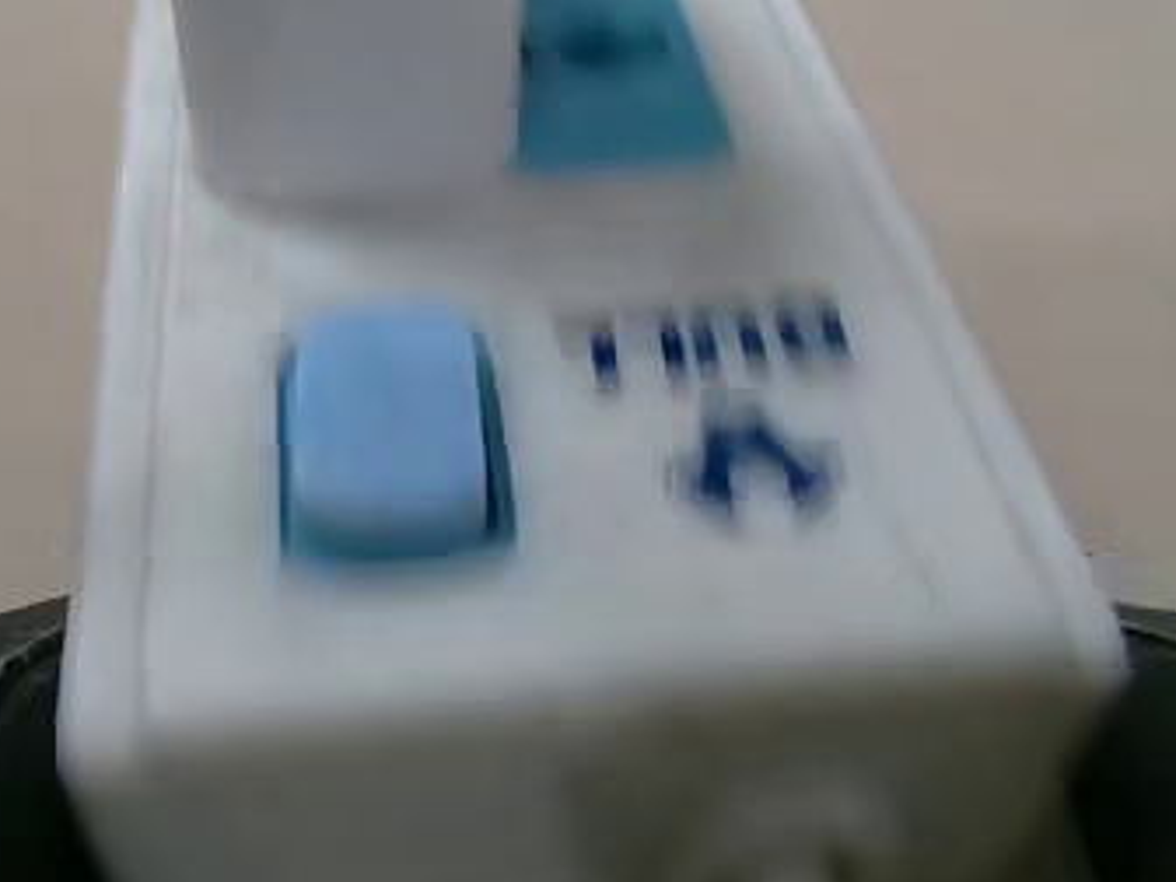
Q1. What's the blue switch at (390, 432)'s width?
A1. Roughly 0.012 metres

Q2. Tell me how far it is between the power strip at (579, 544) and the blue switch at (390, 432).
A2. Roughly 0.012 metres

